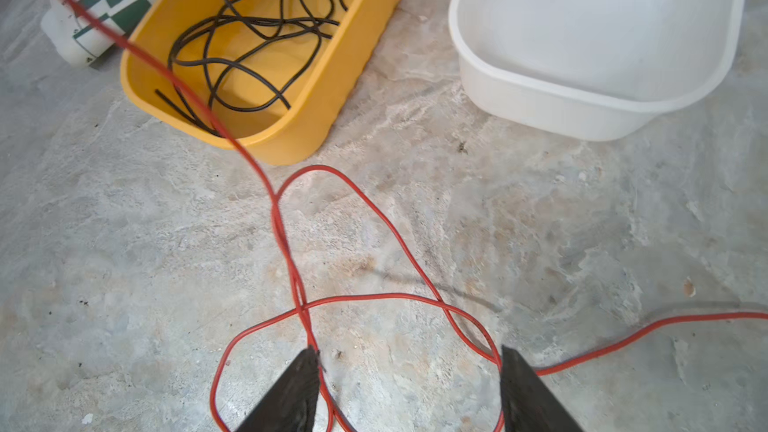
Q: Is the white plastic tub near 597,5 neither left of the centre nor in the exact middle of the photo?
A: Yes
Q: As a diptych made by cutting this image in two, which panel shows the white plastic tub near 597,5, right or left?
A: Right
